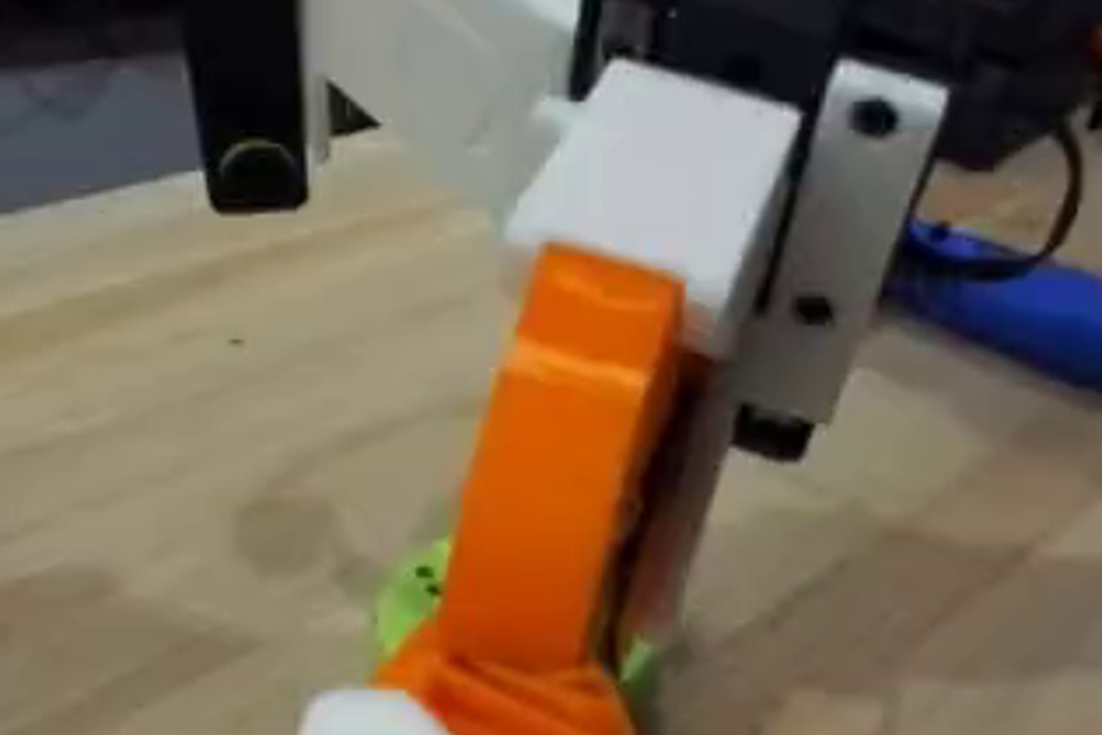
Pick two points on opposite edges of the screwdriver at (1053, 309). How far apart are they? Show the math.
Actual size ≈ 4.5 cm
Opposite edges: (1035, 364), (1067, 268)
Size in pixels = sqrt((1067 - 1035)^2 + (364 - 268)^2) = 101 px
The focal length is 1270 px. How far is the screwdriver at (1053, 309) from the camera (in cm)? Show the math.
Depth = focal length * actual size / size in pixels = 1270 * 4.5 / 101 = 56.6 cm
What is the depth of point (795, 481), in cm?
50.3
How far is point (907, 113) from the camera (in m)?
0.205
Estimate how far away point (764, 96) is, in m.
0.210
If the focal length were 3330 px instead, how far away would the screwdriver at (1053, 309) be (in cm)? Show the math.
Depth = focal length * actual size / size in pixels = 3330 * 4.5 / 101 = 148.4 cm
